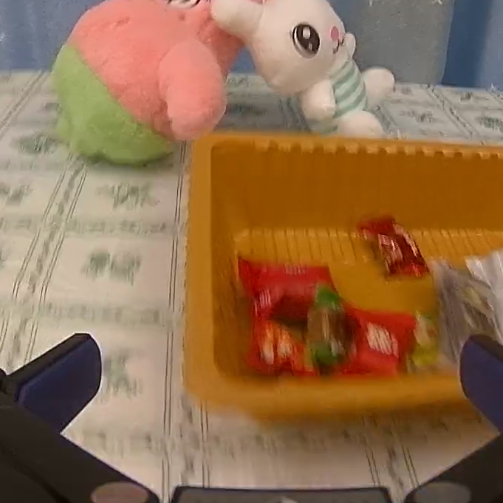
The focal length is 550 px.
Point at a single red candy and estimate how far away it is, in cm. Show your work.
Pixel: (391, 246)
Endpoints: (374, 218), (412, 278)
Size in pixels = √((412 - 374)² + (278 - 218)²) = 71 px
Real size ≈ 5.1 cm
Depth = focal length · real size / size in pixels = 550 · 5.1 / 71 = 39.5 cm
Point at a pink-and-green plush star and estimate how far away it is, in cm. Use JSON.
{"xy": [142, 71], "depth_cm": 40.1}
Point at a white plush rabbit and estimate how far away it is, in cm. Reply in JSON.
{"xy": [309, 49], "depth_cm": 45.4}
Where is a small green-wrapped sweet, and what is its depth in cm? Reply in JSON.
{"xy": [325, 329], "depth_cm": 28.7}
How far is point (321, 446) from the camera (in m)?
0.26
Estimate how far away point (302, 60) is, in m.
0.45
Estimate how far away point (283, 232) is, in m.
0.39
